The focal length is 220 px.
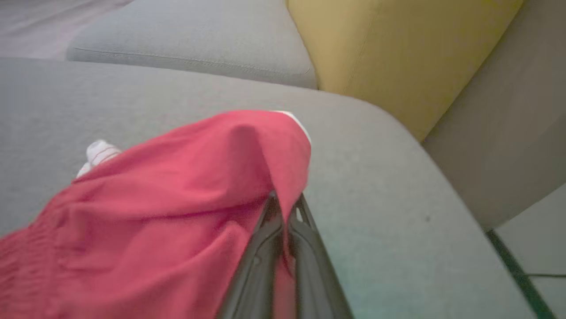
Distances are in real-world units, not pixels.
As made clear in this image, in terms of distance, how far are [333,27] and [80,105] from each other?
530mm

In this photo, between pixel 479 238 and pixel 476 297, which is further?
pixel 479 238

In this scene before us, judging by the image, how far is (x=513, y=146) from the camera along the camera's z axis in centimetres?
41.6

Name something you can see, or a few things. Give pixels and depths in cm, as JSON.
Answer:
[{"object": "yellow backrest", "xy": [398, 57], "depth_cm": 42.6}]

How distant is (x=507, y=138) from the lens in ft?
1.379

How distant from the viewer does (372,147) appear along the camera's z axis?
27.6cm

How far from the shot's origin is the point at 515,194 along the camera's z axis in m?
0.438

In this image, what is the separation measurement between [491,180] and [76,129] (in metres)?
0.700

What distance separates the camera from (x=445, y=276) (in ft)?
0.556

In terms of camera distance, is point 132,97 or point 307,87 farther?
point 307,87

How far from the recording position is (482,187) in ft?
1.577

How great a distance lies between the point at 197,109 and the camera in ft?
0.795

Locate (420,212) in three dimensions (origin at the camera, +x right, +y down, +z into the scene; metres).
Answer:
(0.134, 0.034, 0.212)

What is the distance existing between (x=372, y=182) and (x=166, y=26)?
550 mm

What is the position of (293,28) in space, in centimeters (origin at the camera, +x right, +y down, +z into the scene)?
(3.3, -48.0, 69.5)

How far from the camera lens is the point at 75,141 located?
6.96 inches

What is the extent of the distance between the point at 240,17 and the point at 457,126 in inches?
24.84

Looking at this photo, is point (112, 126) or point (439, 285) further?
point (112, 126)
